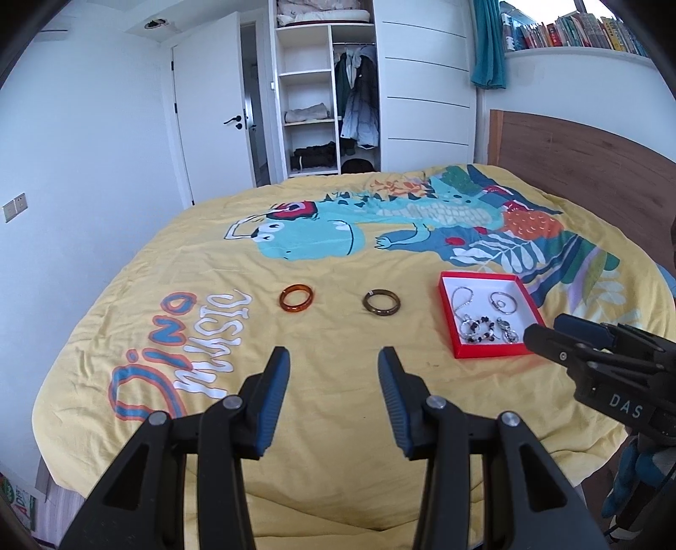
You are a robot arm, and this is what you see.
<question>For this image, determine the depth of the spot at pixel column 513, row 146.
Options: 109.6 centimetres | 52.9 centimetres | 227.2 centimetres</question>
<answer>109.6 centimetres</answer>
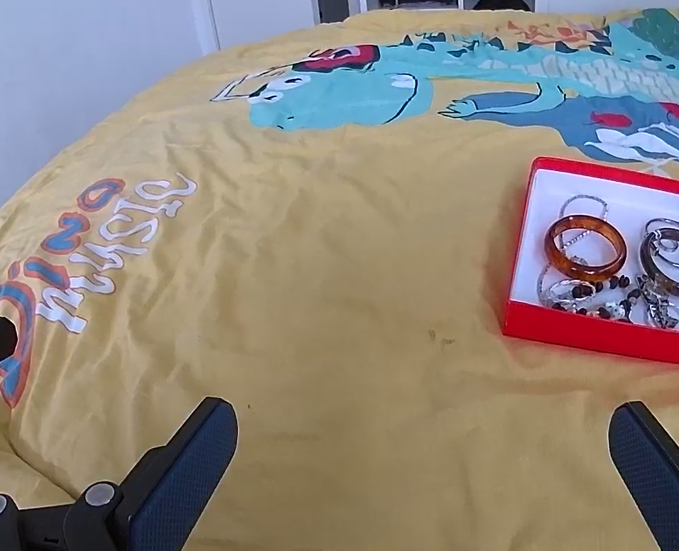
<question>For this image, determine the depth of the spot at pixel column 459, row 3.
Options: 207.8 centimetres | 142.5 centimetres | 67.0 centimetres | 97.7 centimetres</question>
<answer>142.5 centimetres</answer>
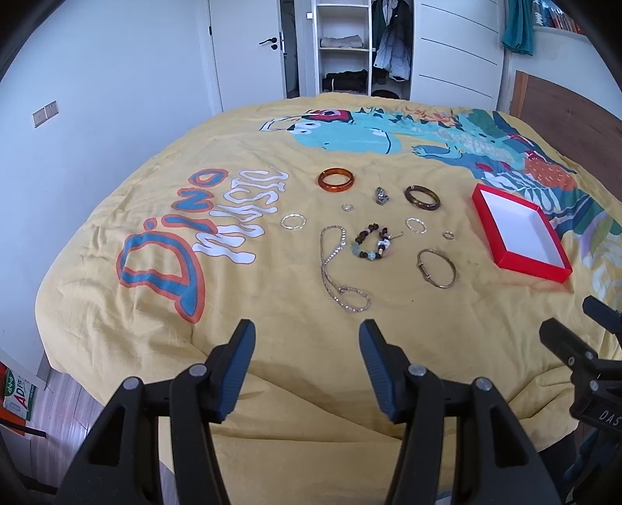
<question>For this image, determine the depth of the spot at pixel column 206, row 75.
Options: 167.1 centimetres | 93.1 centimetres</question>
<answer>167.1 centimetres</answer>
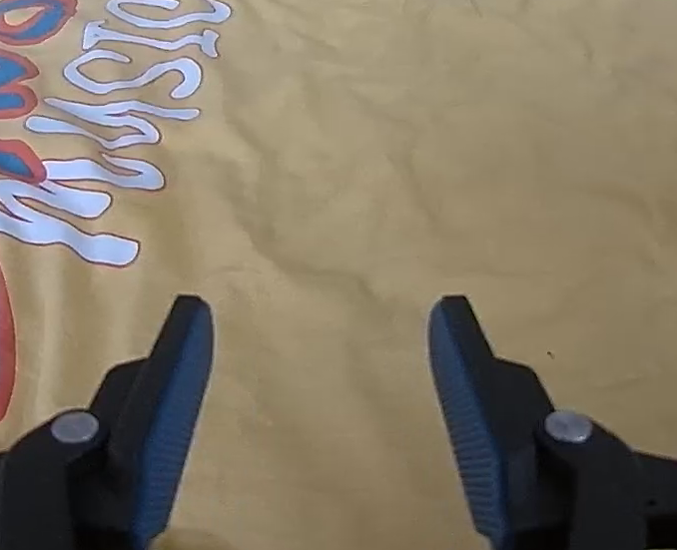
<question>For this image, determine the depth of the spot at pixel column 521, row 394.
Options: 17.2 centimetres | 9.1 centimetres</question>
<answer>9.1 centimetres</answer>
